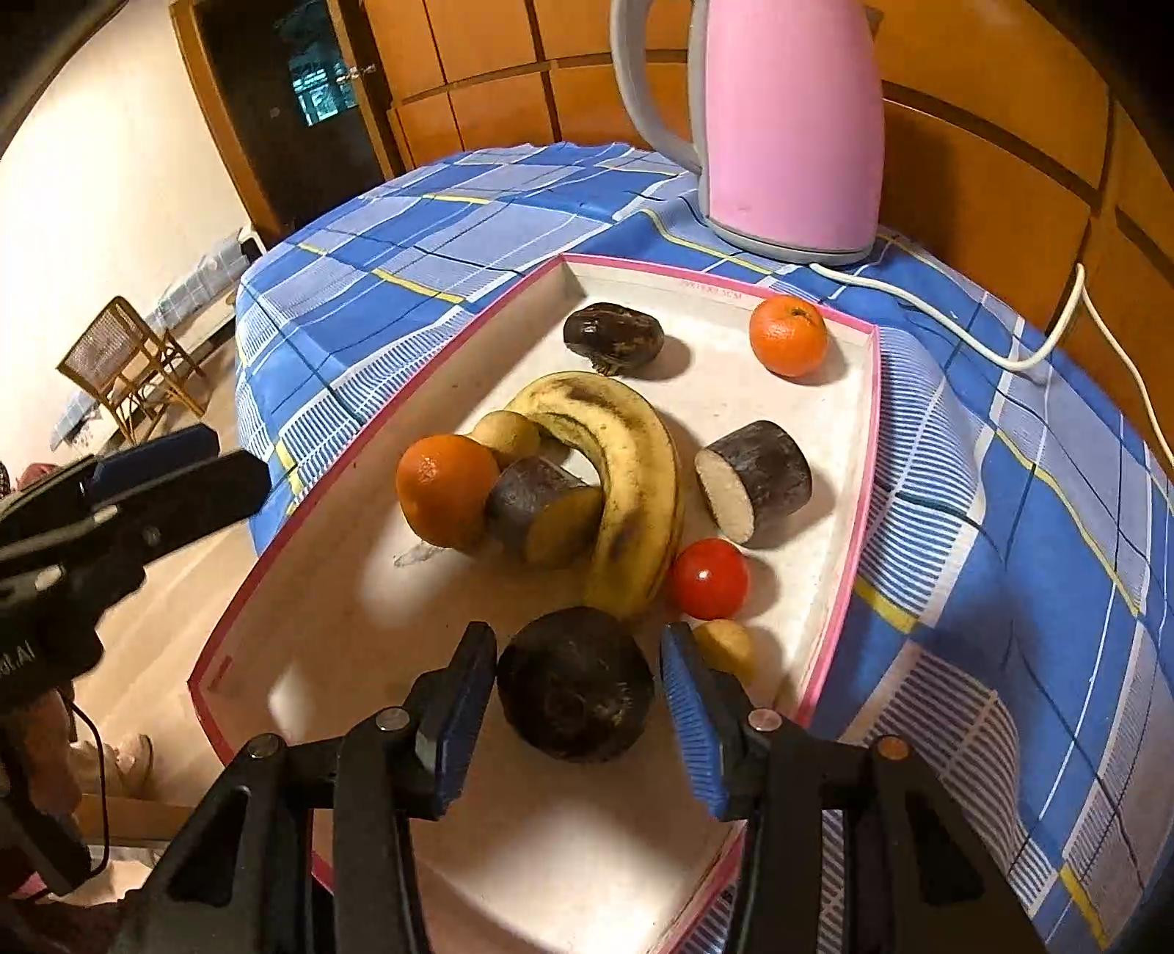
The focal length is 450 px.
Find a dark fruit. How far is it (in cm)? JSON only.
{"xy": [572, 677], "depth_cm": 10.8}
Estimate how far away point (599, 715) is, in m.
0.106
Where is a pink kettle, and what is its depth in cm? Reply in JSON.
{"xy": [784, 150], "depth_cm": 19.4}
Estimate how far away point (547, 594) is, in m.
0.155
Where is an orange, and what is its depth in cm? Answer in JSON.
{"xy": [446, 475], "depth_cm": 14.5}
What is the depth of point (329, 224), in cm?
53.3
